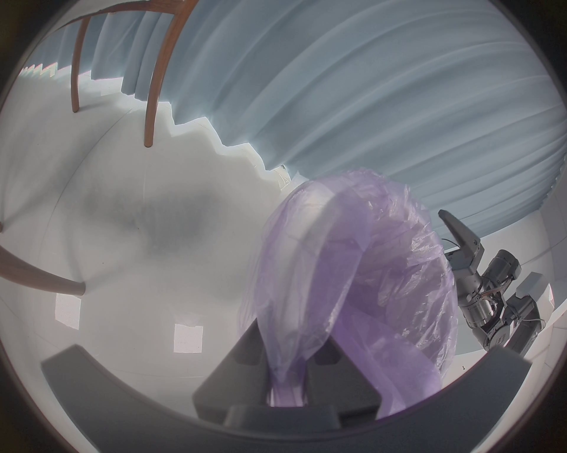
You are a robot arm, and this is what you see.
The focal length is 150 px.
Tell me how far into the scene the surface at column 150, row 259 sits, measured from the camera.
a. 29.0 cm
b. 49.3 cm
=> a
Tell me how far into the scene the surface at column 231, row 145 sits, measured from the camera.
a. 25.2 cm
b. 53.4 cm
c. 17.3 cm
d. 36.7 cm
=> b
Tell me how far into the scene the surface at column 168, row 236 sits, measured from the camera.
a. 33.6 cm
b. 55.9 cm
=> a
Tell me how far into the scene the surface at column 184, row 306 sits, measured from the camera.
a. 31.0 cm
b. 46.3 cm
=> a
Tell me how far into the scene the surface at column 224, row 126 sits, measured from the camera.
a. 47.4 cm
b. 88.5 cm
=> a
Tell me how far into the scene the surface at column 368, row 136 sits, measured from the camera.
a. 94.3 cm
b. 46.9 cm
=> b
